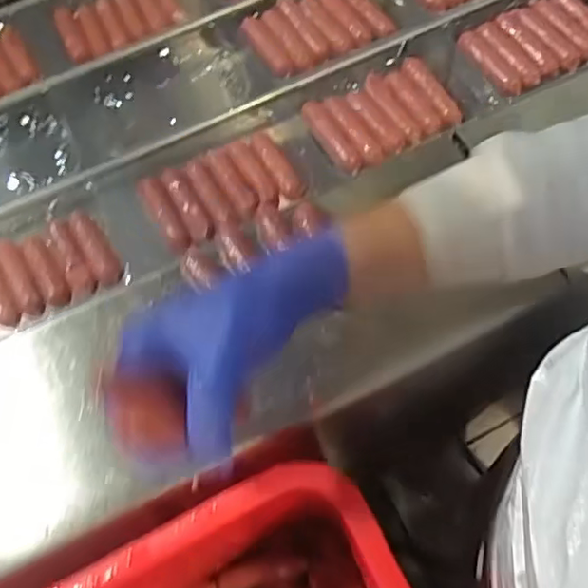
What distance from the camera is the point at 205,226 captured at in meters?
0.538

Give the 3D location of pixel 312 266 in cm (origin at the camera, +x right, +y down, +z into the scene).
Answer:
(1.1, -1.6, 34.4)

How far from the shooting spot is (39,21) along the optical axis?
2.161ft

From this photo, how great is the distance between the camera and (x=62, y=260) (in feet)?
1.773

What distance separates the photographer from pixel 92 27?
664 millimetres

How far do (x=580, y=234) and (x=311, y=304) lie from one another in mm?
167

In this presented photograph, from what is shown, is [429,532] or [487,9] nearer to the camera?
[487,9]

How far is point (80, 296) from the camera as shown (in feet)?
1.739

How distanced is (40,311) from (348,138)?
321 mm

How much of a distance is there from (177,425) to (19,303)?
29.3 cm

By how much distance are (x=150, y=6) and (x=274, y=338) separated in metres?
0.486

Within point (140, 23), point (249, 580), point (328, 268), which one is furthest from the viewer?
point (140, 23)

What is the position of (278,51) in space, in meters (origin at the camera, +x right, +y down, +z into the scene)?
(-0.016, -0.254, 0.620)

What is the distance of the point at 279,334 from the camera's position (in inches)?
14.08

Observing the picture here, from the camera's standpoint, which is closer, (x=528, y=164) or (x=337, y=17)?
(x=528, y=164)

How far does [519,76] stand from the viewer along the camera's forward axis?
1.918 ft

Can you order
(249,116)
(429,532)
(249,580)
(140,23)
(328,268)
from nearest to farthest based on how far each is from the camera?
1. (328,268)
2. (249,580)
3. (249,116)
4. (140,23)
5. (429,532)

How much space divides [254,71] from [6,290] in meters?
0.322

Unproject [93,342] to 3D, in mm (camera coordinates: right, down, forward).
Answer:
(-158, 38, 472)

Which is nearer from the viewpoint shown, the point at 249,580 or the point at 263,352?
the point at 263,352

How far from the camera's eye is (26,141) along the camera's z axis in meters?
0.617

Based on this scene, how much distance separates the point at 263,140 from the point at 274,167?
44 mm

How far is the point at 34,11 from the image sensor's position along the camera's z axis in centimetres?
66.0
